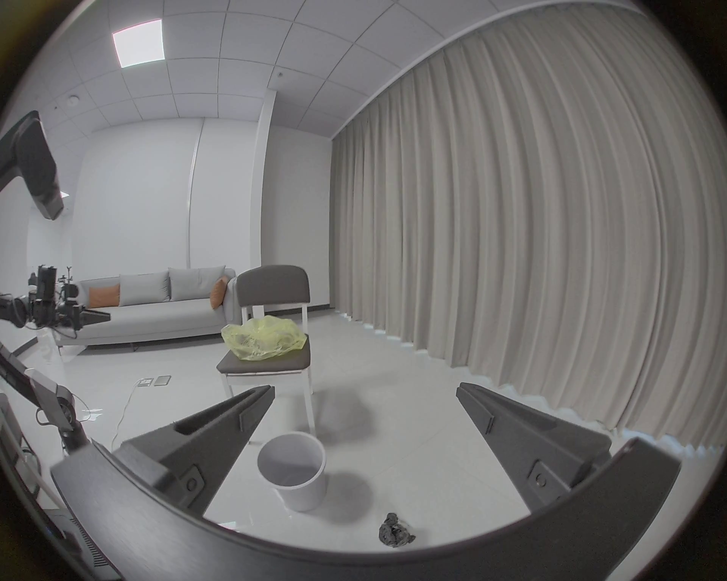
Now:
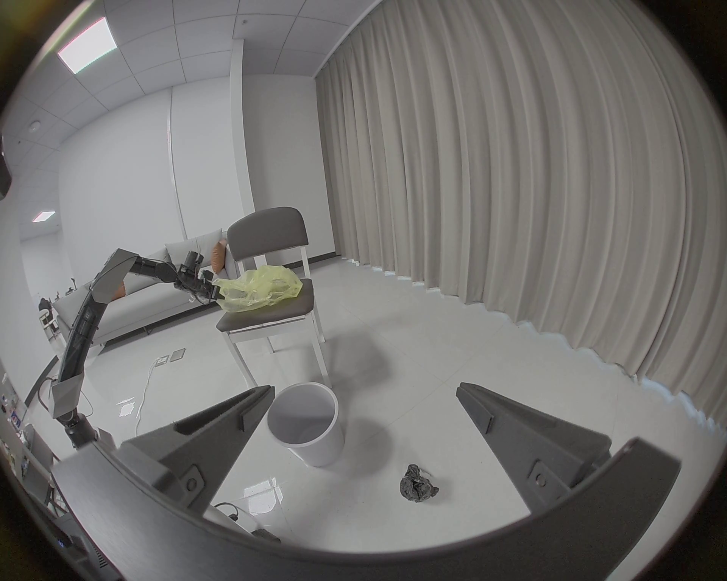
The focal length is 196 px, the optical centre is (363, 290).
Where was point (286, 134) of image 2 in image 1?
[299, 187]
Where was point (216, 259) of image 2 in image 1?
[215, 295]
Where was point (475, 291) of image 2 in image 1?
[460, 355]
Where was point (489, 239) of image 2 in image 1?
[474, 308]
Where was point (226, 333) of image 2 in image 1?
[225, 375]
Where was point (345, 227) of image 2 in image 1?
[342, 283]
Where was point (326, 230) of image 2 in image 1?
[324, 283]
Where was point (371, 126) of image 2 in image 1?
[377, 194]
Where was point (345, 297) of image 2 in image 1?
[336, 351]
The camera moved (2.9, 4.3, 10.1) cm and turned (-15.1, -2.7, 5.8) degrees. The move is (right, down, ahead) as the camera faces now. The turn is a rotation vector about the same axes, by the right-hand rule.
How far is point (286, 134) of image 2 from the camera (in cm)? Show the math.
In image 1: (299, 187)
Lens distortion: too large to triangulate
Depth by eye: about 218.6 cm
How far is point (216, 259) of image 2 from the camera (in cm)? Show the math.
In image 1: (215, 295)
Lens distortion: too large to triangulate
Depth by eye: about 158.3 cm
